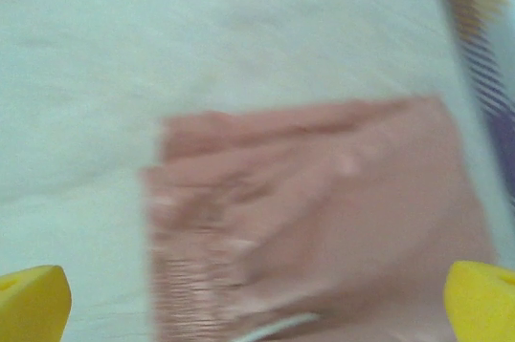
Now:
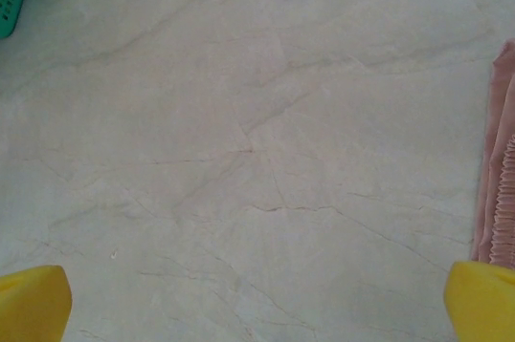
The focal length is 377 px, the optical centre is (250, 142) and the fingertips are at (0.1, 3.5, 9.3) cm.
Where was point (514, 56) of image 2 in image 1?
[154, 177]
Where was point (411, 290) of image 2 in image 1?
out of view
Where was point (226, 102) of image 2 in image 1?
out of view
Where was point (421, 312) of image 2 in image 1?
out of view
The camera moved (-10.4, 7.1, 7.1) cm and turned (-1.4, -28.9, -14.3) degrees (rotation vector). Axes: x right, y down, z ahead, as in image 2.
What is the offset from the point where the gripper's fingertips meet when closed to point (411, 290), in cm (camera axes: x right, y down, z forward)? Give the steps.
Match in image 1: out of view, so can't triangulate
Depth: about 24.3 cm
Right of the camera: about 10.5 cm
Down from the camera: about 9.7 cm
Offset = (right, down, depth) - fingertips = (10.5, 9.7, 24.3) - (0.1, 3.5, 9.3) = (10.4, 6.2, 15.0) cm
Between the fingers? no
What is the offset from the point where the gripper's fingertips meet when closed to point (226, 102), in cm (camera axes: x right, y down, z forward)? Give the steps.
Match in image 1: out of view, so can't triangulate
Depth: about 34.3 cm
Right of the camera = (x - centre x) * depth / focal length = (226 - 250) * 34.3 / 377 = -2.2 cm
Down from the camera = (y - centre y) * depth / focal length = (102 - 142) * 34.3 / 377 = -3.6 cm
Offset = (right, down, depth) - fingertips = (-2.2, -3.6, 34.3) - (0.1, 3.5, 9.3) = (-2.3, -7.1, 25.0) cm
Between the fingers? no
